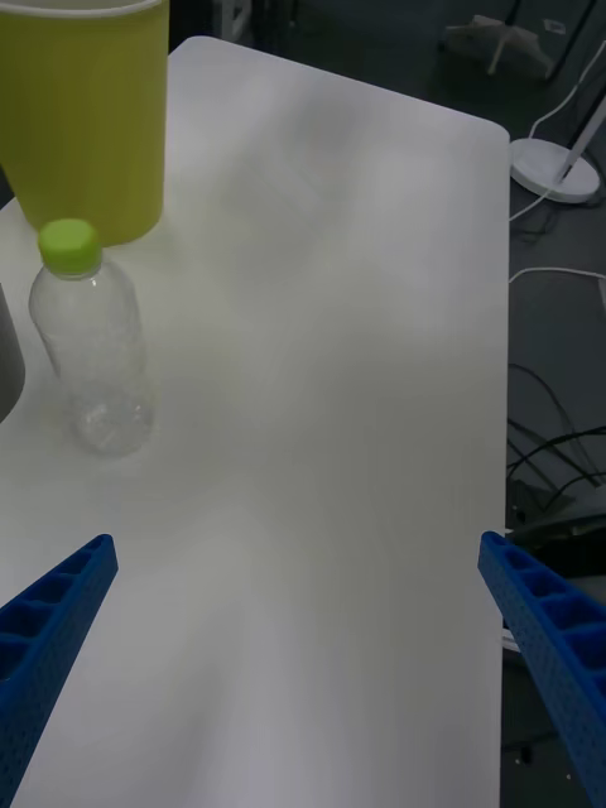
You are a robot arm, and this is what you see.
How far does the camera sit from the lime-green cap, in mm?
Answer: 261 millimetres
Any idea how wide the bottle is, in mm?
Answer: 60 millimetres
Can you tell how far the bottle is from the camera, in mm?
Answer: 292 millimetres
